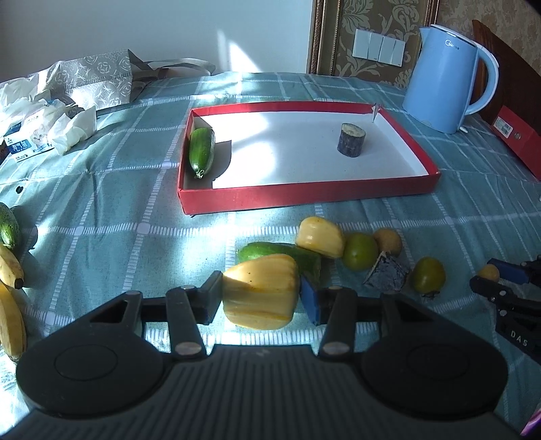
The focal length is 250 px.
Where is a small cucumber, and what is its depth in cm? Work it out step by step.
Position in the image: (202, 139)
Edge pixels: (188, 152), (213, 153)
Span in the image = sqrt((213 - 188)**2 + (153 - 152)**2) = 25 px
Real span ~ 2.9 cm
Distance = focal length * real span / span in the image = 250 * 2.9 / 25 = 29.0 cm
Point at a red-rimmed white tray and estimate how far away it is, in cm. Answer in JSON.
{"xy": [277, 155], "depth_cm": 31.7}
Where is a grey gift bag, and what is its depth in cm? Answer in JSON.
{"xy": [113, 78], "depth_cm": 39.8}
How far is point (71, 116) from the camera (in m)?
0.395
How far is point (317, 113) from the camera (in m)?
0.379
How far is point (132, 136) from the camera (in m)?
0.354
